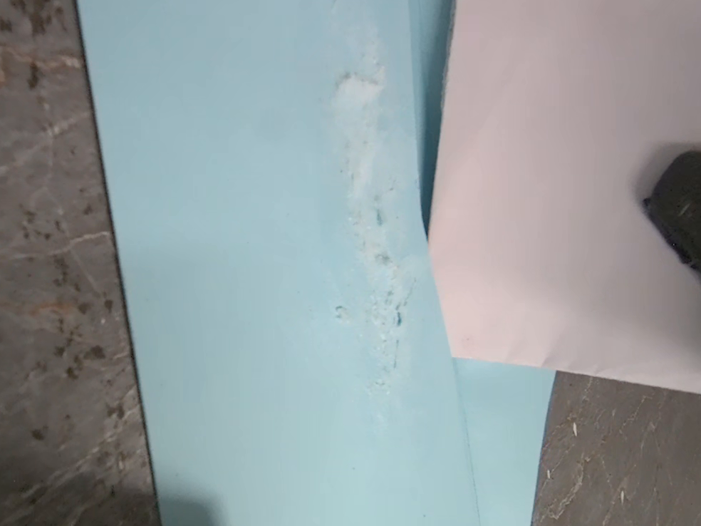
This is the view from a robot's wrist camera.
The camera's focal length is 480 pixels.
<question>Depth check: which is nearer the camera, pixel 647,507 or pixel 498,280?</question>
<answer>pixel 498,280</answer>
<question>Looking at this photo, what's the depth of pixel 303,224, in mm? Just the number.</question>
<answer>113</answer>
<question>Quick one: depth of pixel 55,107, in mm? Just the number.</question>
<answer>73</answer>
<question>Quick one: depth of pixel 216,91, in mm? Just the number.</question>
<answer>97</answer>
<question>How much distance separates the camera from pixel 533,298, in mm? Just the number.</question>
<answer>160</answer>
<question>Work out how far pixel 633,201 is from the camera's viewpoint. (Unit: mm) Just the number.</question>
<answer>158</answer>
